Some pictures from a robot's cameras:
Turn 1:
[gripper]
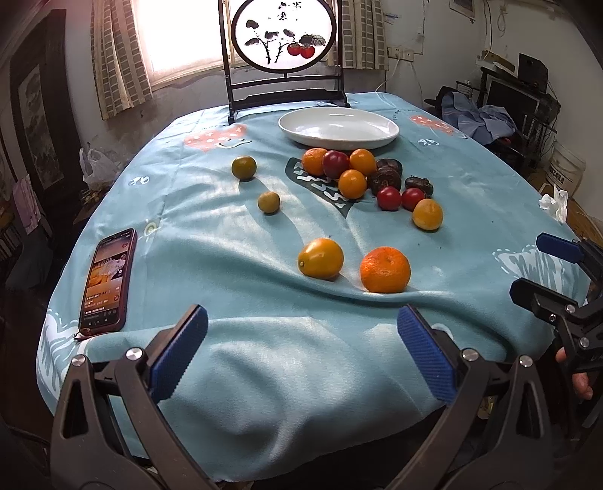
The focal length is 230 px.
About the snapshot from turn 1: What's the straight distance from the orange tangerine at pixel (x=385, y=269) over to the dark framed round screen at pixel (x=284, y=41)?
0.680 meters
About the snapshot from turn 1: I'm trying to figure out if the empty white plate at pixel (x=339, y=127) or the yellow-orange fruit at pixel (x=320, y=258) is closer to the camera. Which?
the yellow-orange fruit
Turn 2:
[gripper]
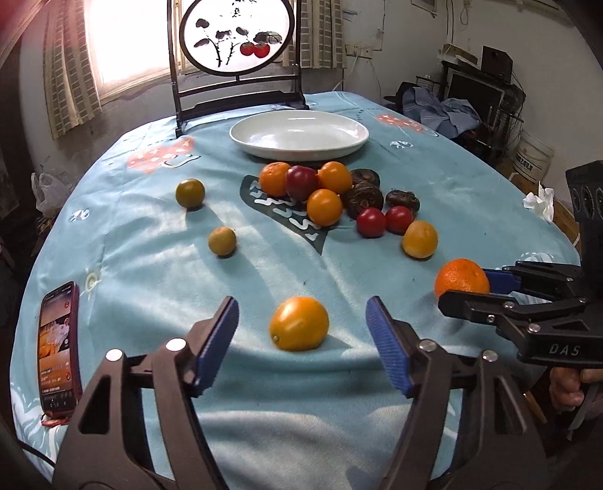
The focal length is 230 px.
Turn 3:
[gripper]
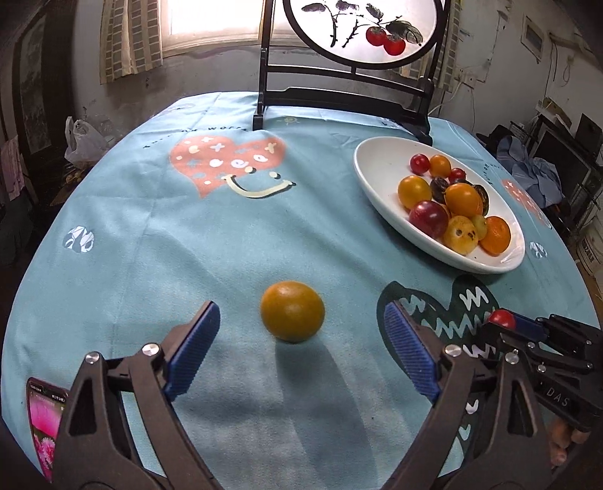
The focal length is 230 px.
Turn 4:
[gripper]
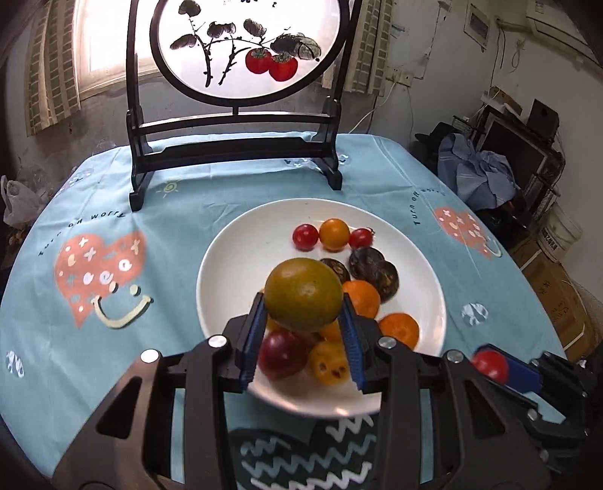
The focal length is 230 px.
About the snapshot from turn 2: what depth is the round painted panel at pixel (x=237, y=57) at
0.454 meters
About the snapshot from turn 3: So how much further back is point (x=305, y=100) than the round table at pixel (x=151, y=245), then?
0.220 meters
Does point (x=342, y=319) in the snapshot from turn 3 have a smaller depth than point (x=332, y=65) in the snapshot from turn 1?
yes
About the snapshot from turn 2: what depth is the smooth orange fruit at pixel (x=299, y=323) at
0.137 meters
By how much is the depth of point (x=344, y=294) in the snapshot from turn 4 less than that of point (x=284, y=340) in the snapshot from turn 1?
0.042 meters
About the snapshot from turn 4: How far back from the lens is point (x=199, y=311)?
0.170 meters
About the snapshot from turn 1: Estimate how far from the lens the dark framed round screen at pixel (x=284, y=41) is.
0.486 meters
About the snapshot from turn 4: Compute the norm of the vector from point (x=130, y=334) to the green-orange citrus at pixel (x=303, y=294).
0.195 meters
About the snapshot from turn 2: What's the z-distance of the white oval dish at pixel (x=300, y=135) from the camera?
0.433 meters
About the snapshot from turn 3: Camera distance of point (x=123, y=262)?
0.156 meters
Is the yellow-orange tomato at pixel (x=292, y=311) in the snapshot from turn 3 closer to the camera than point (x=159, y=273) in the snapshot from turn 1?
yes
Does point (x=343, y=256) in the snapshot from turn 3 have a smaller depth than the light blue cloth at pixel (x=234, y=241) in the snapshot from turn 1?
yes
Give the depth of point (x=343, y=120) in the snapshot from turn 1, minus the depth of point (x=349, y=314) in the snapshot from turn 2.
0.342 meters
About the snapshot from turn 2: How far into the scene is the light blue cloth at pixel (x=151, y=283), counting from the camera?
0.187 meters
